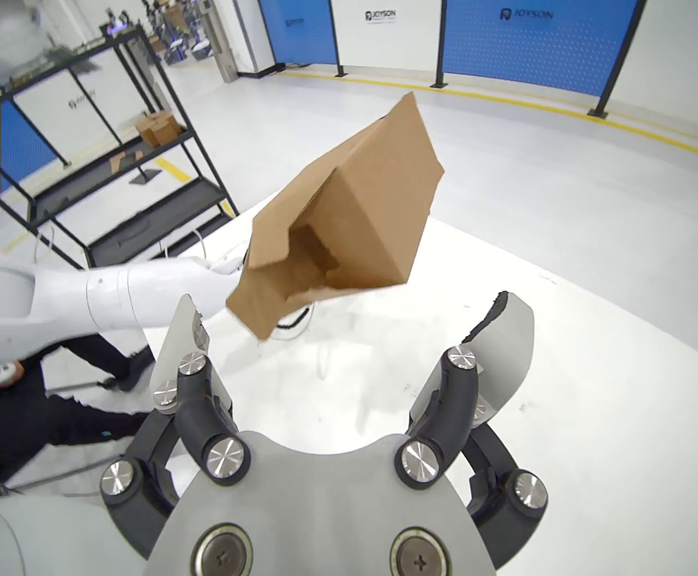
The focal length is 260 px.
The carton at pixel (359, 217) is it farther from camera than pixel (262, 112)?
[A] Yes
[B] No
[B]
From the camera, how far is pixel (247, 43)?
[A] 2.62 m
[B] 3.74 m
[B]
Distance between pixel (89, 124) and pixel (56, 187) please
[A] 1.80 m
[B] 0.93 m
[C] 0.49 m
[D] 3.46 m
[D]
Is it more than 5 m from the camera to pixel (465, 70)?
[A] No
[B] Yes
[A]
Find which of pixel (473, 25) and pixel (56, 187) lies farther from the camera.
[A] pixel (56, 187)
[B] pixel (473, 25)
[B]
